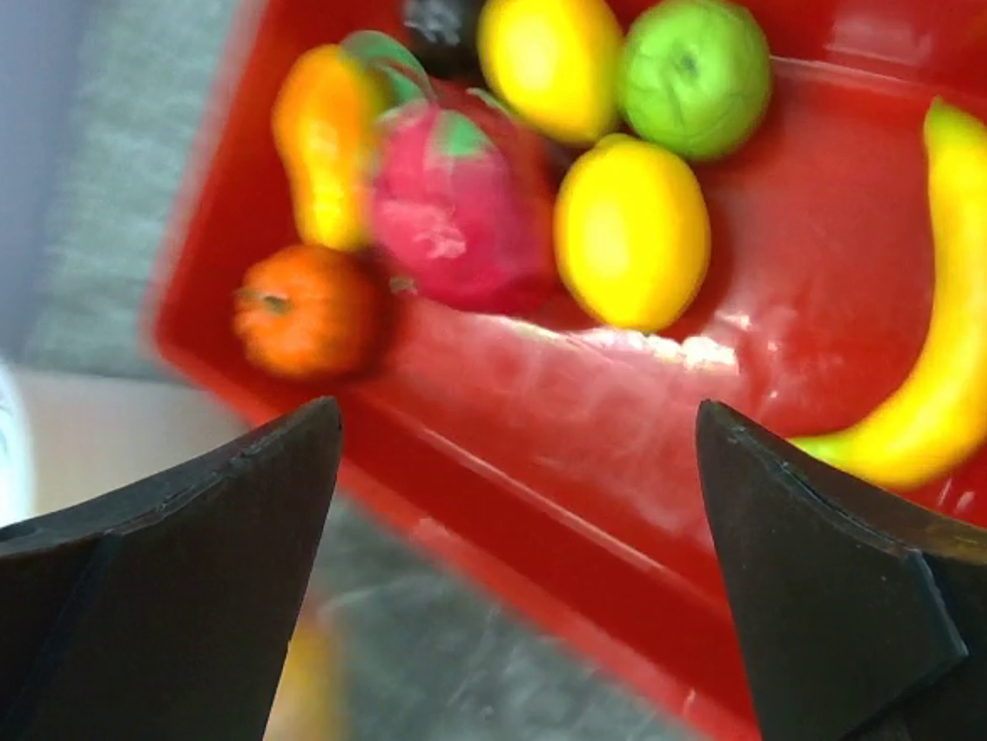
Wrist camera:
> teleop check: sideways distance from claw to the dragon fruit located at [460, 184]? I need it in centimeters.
2.9 cm left
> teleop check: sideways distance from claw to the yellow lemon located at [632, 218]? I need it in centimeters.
4.4 cm right
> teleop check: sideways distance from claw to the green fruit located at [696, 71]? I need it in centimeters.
6.8 cm right
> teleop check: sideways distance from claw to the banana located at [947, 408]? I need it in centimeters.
15.8 cm right
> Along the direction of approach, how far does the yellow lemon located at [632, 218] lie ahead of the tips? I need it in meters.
approx. 0.135 m
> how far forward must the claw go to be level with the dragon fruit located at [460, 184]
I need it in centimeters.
approx. 15.0 cm
